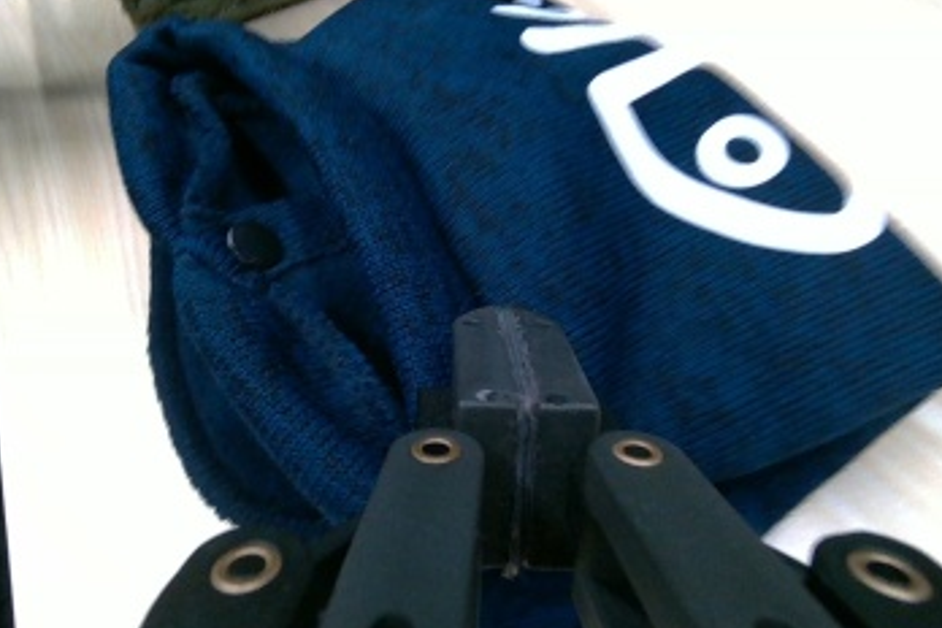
Find the depth of the dark snap button. (Unit: millimetres) Digits only. Answer: 115
How wide is the dark snap button, so I know how far to open the claw? (Unit: millimetres) Digits only. Answer: 11
